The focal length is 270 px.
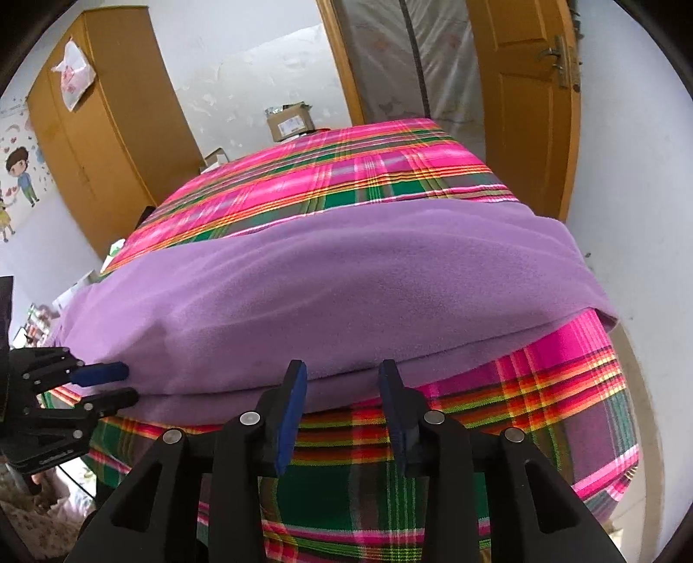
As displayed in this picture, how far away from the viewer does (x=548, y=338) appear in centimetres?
12.3

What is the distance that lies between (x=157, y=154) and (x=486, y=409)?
5.130 ft

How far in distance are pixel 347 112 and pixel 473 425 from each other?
4.869 ft

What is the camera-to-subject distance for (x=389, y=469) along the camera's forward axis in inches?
4.05

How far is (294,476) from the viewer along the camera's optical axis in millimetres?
109

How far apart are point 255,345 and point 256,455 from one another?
0.10 m

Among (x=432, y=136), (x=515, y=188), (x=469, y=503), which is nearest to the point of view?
(x=469, y=503)

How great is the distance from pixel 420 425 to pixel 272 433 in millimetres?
46

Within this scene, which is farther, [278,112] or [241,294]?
[278,112]

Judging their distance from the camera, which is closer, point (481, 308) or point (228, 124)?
point (481, 308)

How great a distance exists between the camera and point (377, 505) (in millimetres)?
92

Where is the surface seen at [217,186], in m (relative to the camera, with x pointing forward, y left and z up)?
(0.508, 0.284, 0.248)

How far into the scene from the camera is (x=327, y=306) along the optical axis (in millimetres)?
158

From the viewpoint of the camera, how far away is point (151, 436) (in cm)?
13.7

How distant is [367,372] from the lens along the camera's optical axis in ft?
0.45

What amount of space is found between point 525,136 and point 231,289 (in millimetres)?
1256

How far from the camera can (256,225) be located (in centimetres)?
30.3

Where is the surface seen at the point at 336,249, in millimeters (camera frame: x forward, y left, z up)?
(178, 6, 32)

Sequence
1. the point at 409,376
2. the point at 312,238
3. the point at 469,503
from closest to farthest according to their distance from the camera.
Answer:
the point at 469,503 < the point at 409,376 < the point at 312,238

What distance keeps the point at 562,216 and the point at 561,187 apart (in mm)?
109

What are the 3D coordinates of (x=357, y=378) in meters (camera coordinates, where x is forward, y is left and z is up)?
(0.137, -0.006, -0.043)

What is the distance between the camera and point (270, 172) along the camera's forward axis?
0.46 m

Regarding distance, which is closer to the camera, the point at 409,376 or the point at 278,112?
the point at 409,376
